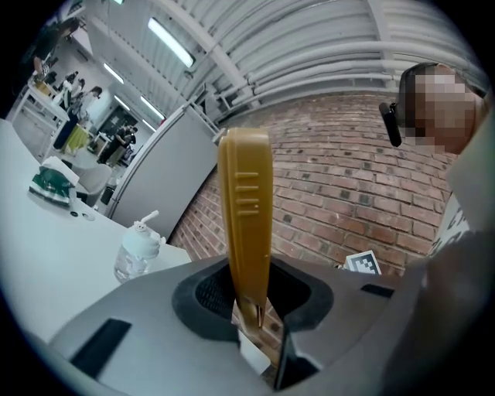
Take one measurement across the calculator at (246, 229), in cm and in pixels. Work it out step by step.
Actual span ~ 2.8 cm
Edges: (226, 229), (271, 229)
Span in the image = 271 - 226 = 45 px
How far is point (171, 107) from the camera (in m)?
2.771
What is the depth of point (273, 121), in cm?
104.6
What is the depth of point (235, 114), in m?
2.049
